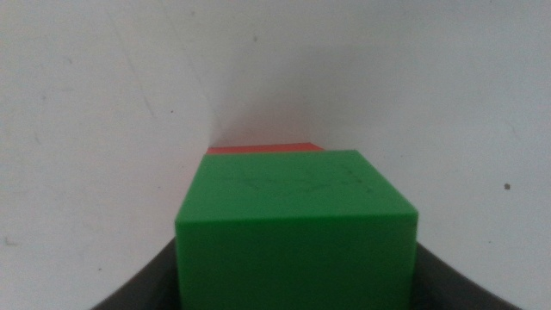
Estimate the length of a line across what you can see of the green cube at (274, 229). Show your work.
Real size ≈ 5.8 cm
Edge pixels: (176, 229), (417, 229)
Size in pixels = 417 - 176 = 241 px
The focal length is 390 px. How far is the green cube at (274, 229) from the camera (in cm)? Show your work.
Depth = focal length · real size / size in pixels = 390 · 5.8 / 241 = 9.4 cm
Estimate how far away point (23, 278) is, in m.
0.177
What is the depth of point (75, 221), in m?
0.177
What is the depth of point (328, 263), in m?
0.094
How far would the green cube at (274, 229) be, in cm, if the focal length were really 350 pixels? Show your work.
Depth = focal length · real size / size in pixels = 350 · 5.8 / 241 = 8.4 cm
